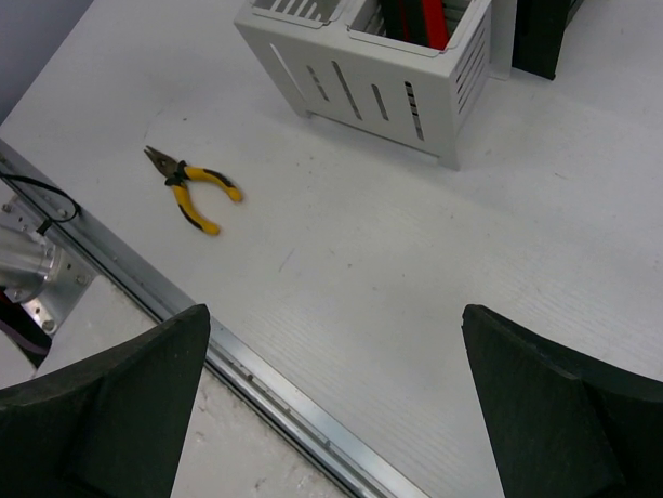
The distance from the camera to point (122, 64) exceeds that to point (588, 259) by 25.0 centimetres.
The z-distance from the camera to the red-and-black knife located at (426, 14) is 29.3 centimetres.
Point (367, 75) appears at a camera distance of 30.6 centimetres.
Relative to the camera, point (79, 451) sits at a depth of 7.6 centimetres.
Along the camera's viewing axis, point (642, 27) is 35.7 centimetres out.
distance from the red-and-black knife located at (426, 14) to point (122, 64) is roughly 45.1 centimetres
